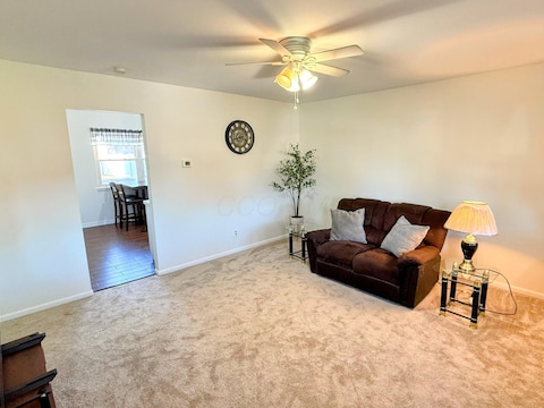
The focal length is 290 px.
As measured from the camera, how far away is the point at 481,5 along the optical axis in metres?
1.67

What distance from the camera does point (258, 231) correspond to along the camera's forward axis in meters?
5.09

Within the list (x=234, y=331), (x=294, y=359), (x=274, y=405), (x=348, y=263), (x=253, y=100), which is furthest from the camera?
(x=253, y=100)

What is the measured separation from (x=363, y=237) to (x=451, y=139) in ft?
5.28

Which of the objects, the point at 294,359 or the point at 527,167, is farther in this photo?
the point at 527,167

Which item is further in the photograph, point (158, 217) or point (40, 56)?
point (158, 217)

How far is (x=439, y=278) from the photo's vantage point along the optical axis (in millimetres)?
3390

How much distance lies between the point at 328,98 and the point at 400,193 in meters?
1.91

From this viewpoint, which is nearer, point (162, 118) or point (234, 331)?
point (234, 331)

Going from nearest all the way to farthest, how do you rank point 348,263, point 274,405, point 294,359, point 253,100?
point 274,405
point 294,359
point 348,263
point 253,100

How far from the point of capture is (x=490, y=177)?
320cm

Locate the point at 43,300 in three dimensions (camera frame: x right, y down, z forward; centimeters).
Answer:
(-242, 104, 328)

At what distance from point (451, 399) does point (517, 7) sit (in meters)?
2.48

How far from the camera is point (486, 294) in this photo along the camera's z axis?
2.85 metres

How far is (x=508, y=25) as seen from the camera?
6.37ft

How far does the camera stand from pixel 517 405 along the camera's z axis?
1740 millimetres

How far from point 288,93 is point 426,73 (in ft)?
6.30

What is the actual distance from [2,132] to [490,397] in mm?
4550

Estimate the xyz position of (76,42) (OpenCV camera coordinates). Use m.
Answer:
(-1.52, -1.27, 2.40)

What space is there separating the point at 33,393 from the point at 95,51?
2.54 metres

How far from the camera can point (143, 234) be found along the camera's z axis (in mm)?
6168

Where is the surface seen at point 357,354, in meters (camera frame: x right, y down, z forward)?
(0.69, 1.20, 2.28)

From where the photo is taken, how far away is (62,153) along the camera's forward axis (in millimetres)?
3270
